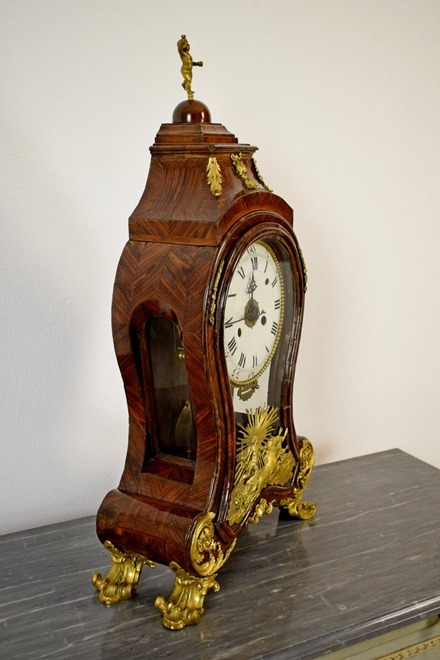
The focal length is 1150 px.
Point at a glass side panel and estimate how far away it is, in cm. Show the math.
Position in the image: (170, 390)
Opposite edges: (159, 316), (181, 457)
Size in pixels = sqrt((181 - 159)^2 + (457 - 316)^2) = 143 px
Physical size ≈ 18.5 cm
Depth = focal length * physical size / size in pixels = 1150 * 18.5 / 143 = 148.8 cm
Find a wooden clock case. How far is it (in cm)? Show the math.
Position in the image: (192, 299)
Opposite edges: (172, 627), (208, 113)
Size in pixels = sqrt((208 - 172)^2 + (627 - 113)^2) = 515 px
Physical size ≈ 64.6 cm
Depth = focal length * physical size / size in pixels = 1150 * 64.6 / 515 = 144.3 cm
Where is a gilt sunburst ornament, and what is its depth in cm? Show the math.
Position in the image: (259, 461)
Opposite edges: (239, 521), (273, 406)
Size in pixels = sqrt((273 - 239)^2 + (521 - 406)^2) = 120 px
Physical size ≈ 16.1 cm
Depth = focal length * physical size / size in pixels = 1150 * 16.1 / 120 = 154.3 cm
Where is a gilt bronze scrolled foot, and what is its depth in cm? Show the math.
Position in the image: (302, 485)
Opposite edges: (298, 517), (307, 439)
Size in pixels = sqrt((307 - 298)^2 + (517 - 439)^2) = 79 px
Physical size ≈ 11.3 cm
Depth = focal length * physical size / size in pixels = 1150 * 11.3 / 79 = 164.5 cm
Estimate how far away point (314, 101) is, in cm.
183.7
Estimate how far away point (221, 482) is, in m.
1.452
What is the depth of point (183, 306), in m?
1.402
